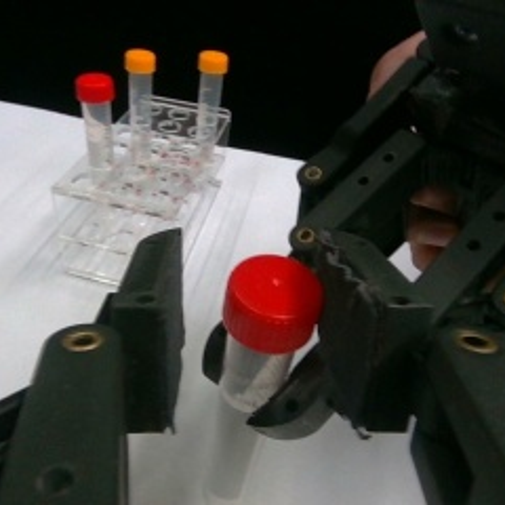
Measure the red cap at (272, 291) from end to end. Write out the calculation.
Real size ≈ 2.2 cm
Endpoints: (272, 255), (272, 352)
Apparent size = 352 − 255 = 97 px
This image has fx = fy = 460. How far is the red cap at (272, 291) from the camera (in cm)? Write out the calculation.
Depth = focal length × real size ÷ apparent size = 460 × 2.2 ÷ 97 = 10.4 cm
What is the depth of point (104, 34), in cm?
93.8
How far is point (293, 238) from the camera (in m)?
0.135
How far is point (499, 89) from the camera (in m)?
0.125
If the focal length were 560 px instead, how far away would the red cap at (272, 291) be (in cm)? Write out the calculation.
Depth = focal length × real size ÷ apparent size = 560 × 2.2 ÷ 97 = 12.7 cm
